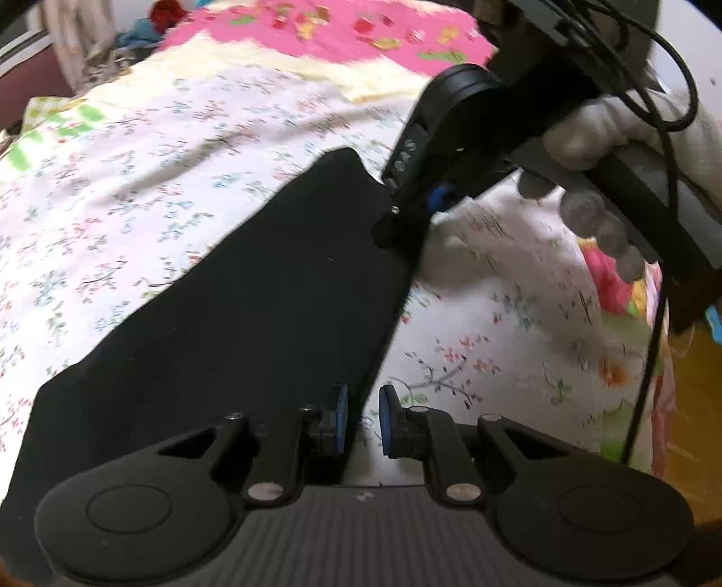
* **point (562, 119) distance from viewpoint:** 11.8 cm.
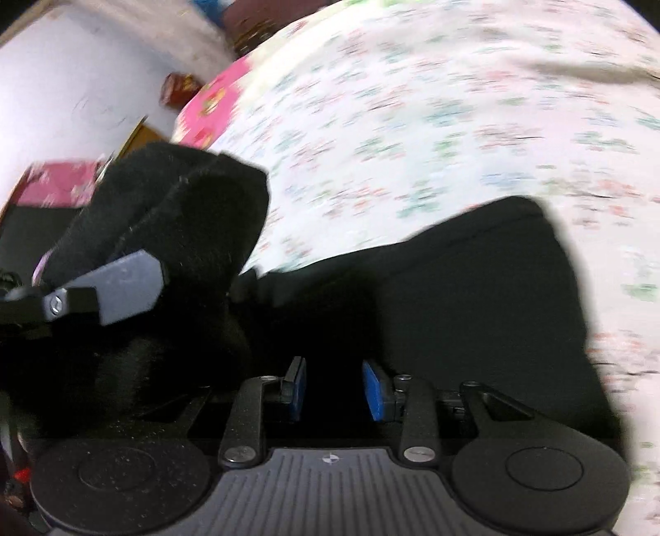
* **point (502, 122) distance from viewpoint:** 20.8 cm.
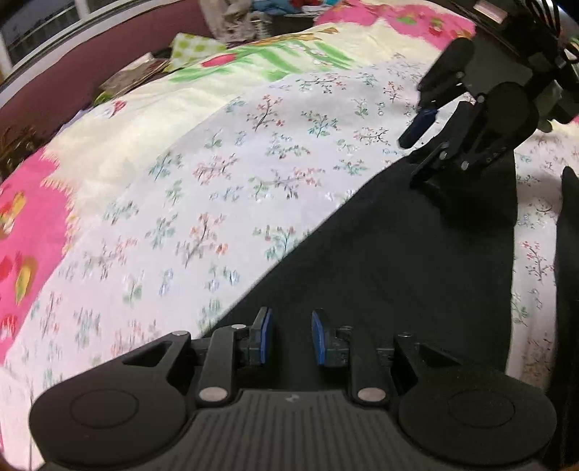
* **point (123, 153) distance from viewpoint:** 26.2 cm.
